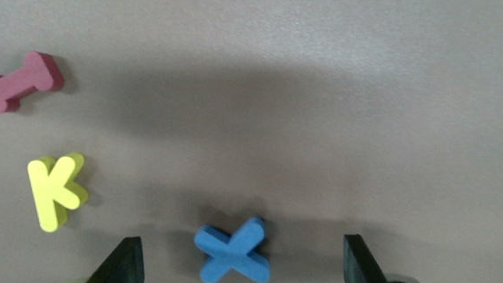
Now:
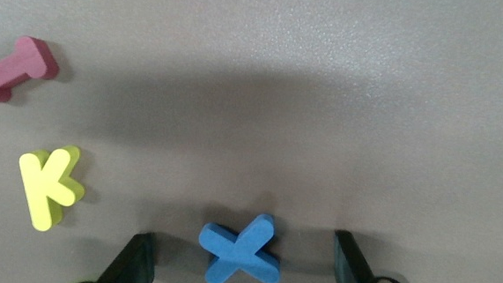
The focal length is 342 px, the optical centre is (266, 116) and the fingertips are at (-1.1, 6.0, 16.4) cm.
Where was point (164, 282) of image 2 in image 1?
[161, 280]
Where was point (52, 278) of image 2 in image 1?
[58, 275]
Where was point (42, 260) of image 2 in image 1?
[49, 259]
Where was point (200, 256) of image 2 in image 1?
[195, 255]
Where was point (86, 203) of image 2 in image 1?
[90, 206]
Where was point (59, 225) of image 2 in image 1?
[64, 226]
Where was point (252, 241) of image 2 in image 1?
[244, 242]
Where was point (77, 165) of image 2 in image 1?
[82, 171]
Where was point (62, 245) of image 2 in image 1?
[68, 245]
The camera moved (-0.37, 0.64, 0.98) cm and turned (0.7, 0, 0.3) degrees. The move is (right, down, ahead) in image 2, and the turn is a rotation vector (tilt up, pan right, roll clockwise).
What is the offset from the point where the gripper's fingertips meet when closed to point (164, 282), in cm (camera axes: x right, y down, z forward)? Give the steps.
Same point in image 1: (161, 280)
Lens distortion: small
Corrected for the turn = (161, 280) rotated by (-0.7, 0, -0.3) degrees = (161, 286)
Disparity in y = 286 − 282 = 4 px, too small to triangulate
Depth ≈ 14.9 cm
Right of the camera = (x − centre x) × depth ÷ focal length = (164 − 266) × 14.9 ÷ 342 = -4.4 cm
Down from the camera = (y − centre y) × depth ÷ focal length = (282 − 116) × 14.9 ÷ 342 = 7.2 cm
Offset = (right, down, depth) − fingertips = (-4.4, 7.2, 14.9) − (-1.1, 6.0, 16.4) = (-3.3, 1.2, -1.5) cm
Would closing now pinch that exact spot? maybe
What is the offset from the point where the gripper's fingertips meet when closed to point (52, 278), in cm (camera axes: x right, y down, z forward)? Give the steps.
Same point in image 1: (58, 275)
Lens distortion: small
Corrected for the turn = (58, 275) rotated by (-0.7, 0, -0.3) degrees = (58, 281)
Disparity in x = 58 − 52 = 6 px, too small to triangulate
Depth ≈ 15.0 cm
Right of the camera = (x − centre x) × depth ÷ focal length = (52 − 266) × 15.0 ÷ 342 = -9.4 cm
Down from the camera = (y − centre y) × depth ÷ focal length = (278 − 116) × 15.0 ÷ 342 = 7.1 cm
Offset = (right, down, depth) − fingertips = (-9.4, 7.1, 15.0) − (-1.1, 6.0, 16.4) = (-8.3, 1.1, -1.4) cm
Would closing now pinch that exact spot? no
